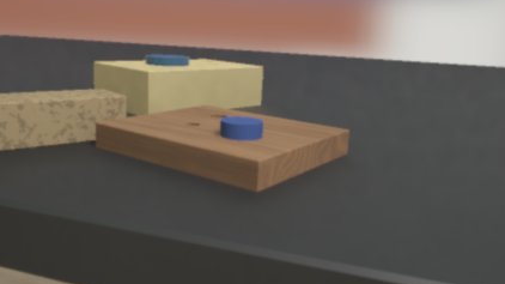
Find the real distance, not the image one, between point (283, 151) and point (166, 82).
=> 16.8 cm.
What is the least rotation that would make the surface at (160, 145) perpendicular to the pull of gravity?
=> 89°.
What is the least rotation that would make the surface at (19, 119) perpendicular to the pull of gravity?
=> 90°.
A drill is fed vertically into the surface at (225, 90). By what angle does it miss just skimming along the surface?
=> 0°.
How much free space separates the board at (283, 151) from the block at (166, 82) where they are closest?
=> 4.0 cm.
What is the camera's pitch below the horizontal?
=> 13°.
